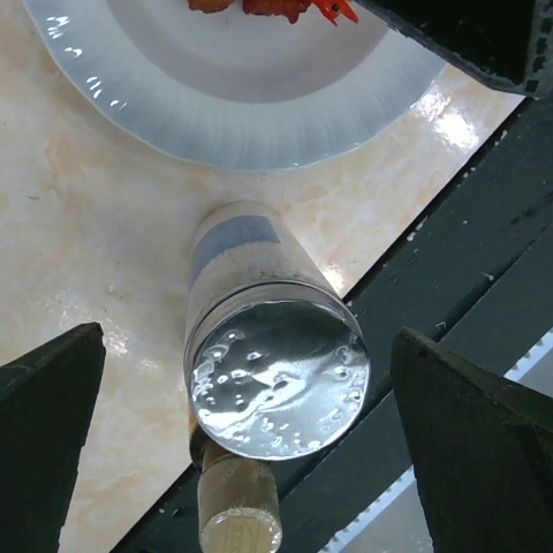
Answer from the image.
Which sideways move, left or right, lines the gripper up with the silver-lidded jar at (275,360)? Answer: Right
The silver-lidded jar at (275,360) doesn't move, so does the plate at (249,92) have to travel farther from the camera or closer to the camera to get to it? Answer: Closer
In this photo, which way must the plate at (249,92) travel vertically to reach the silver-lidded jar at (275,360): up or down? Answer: Down
